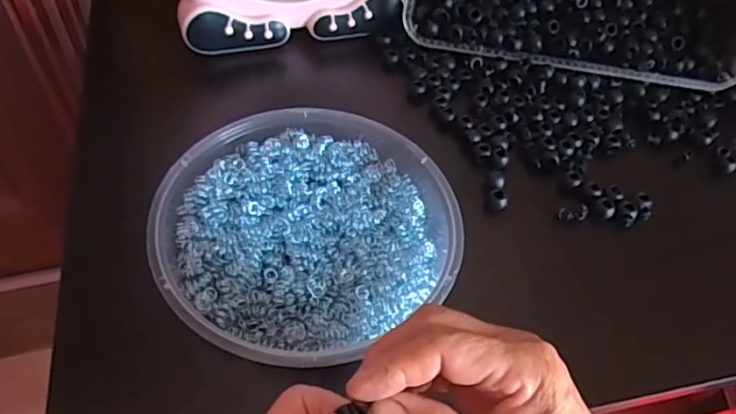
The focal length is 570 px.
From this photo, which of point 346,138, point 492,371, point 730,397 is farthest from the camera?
point 730,397

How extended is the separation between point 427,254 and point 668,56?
296mm

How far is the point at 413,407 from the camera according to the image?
0.240 metres

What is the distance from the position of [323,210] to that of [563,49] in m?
0.269

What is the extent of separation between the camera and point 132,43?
63.1 centimetres

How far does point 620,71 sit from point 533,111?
0.304 ft

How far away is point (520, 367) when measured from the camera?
0.229m

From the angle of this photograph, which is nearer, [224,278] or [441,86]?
[224,278]

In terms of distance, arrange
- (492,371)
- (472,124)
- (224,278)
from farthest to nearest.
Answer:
(472,124) → (224,278) → (492,371)

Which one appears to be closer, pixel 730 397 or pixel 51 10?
pixel 51 10

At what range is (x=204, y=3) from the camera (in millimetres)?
468

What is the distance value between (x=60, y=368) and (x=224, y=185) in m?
0.216

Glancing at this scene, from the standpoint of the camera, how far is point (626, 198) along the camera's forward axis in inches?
16.64

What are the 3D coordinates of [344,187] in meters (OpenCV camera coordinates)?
(-0.016, -0.014, 0.391)

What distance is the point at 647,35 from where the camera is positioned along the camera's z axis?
507 millimetres

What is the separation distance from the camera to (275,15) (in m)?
0.491

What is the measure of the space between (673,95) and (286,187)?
0.356 metres

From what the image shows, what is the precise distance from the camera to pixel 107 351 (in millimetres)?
475

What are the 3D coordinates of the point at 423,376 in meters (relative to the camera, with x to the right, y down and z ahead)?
(0.023, 0.069, 0.234)

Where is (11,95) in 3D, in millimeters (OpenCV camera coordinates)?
(-537, -168, 861)

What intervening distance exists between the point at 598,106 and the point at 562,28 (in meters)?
0.077

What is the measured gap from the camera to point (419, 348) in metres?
0.235

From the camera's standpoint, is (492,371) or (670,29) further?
(670,29)
